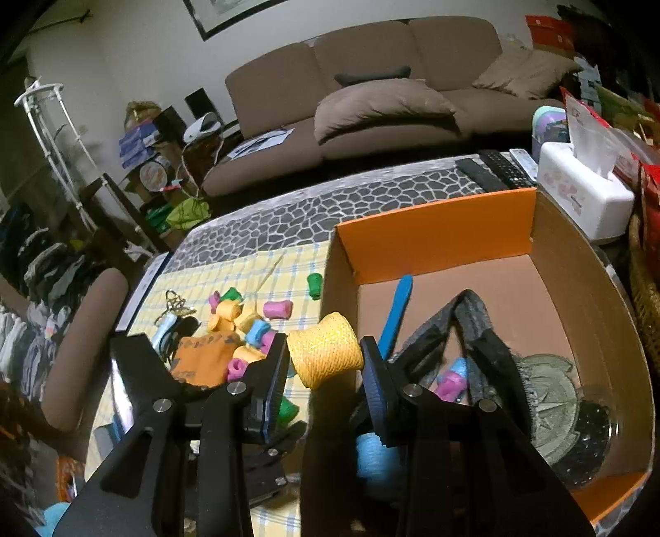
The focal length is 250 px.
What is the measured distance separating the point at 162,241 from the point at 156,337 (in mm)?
1296

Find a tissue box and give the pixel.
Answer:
[580, 194]

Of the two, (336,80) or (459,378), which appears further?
(336,80)

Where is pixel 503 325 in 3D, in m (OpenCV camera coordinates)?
(0.185, 0.052, 0.210)

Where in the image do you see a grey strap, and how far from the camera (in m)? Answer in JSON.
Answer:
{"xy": [474, 322], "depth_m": 0.174}

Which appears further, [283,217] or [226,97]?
[226,97]

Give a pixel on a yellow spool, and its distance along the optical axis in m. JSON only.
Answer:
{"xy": [326, 353], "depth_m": 0.098}

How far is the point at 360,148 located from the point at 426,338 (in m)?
0.86

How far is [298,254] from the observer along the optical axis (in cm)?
40.4

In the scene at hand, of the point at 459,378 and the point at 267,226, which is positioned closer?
the point at 459,378

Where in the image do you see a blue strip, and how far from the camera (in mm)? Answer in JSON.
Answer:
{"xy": [396, 314], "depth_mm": 251}

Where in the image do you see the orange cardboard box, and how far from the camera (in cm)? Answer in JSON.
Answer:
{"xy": [437, 244], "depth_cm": 25.8}

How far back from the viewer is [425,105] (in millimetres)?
681

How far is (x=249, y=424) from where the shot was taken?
0.207 ft

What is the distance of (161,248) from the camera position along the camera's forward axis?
4.265 ft

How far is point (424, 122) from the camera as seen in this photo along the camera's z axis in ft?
2.45

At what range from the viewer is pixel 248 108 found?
129.5 centimetres

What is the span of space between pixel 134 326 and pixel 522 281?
2.277 ft

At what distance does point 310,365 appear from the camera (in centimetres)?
9.7

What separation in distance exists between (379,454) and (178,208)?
149.0 cm

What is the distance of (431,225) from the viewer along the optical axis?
0.798ft

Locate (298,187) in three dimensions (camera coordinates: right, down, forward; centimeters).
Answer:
(-10.7, -36.9, 103.6)
